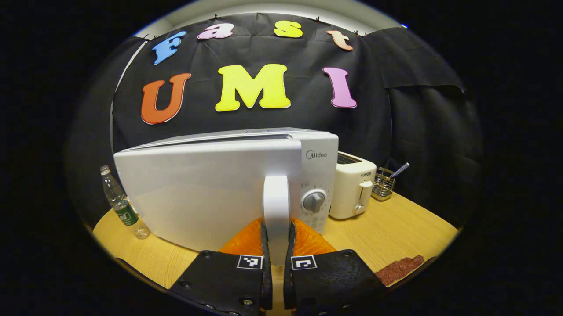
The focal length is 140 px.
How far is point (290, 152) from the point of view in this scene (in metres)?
0.118

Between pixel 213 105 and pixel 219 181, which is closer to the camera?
pixel 219 181

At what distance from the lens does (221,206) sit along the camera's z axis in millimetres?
131

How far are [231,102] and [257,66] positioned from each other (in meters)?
0.250

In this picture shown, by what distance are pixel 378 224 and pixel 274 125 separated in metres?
0.573

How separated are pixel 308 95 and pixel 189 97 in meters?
0.565

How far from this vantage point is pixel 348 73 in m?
0.603

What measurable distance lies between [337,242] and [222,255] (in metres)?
0.258

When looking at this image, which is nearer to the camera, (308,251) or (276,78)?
(308,251)

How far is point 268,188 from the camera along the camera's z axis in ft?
0.360

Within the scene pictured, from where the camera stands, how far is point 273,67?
0.549 m

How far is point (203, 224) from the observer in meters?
0.140

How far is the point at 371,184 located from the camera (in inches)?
10.27

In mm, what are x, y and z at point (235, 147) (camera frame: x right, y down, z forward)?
(-38, -13, 116)

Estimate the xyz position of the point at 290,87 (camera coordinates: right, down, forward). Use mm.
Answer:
(47, -398, 587)

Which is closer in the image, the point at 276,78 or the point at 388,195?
the point at 388,195

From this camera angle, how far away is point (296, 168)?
0.400ft

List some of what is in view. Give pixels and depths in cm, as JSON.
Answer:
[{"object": "microwave", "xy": [211, 188], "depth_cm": 12.4}]
